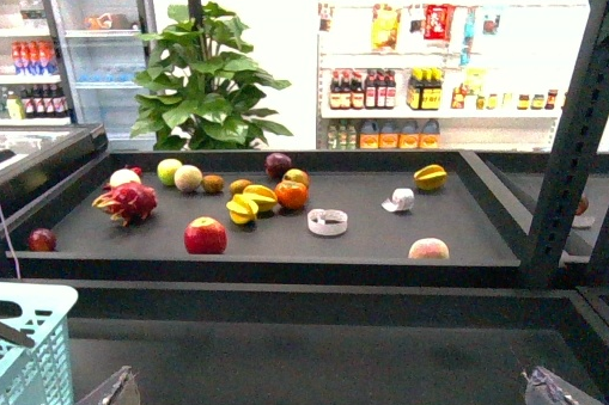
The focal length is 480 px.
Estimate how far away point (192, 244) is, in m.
1.03
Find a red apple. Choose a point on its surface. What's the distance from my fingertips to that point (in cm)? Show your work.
Where the fingertips would meet: pixel (320, 379), depth ≈ 10.0 cm
Red apple: pixel (206, 233), depth ≈ 102.3 cm
Ahead = object depth - fingertip depth = 102.3 - 10.0 = 92.3 cm
Right of the fingertips ≈ -17.2 cm
Down from the fingertips ≈ -10.5 cm
Straight-line distance = √(ahead² + right² + down²) = √(92.3² + (-17.2)² + (-10.5)²) = 94.5 cm
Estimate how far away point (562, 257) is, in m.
0.86
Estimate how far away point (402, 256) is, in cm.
103.4
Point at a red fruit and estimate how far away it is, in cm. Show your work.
Position in the image: (132, 201)
Edge pixels: (112, 189), (148, 214)
Apparent size = √((148 - 112)² + (214 - 189)²) = 44 px
Real size ≈ 11.0 cm
Depth = focal length × real size / apparent size = 480 × 11.0 / 44 = 120.0 cm
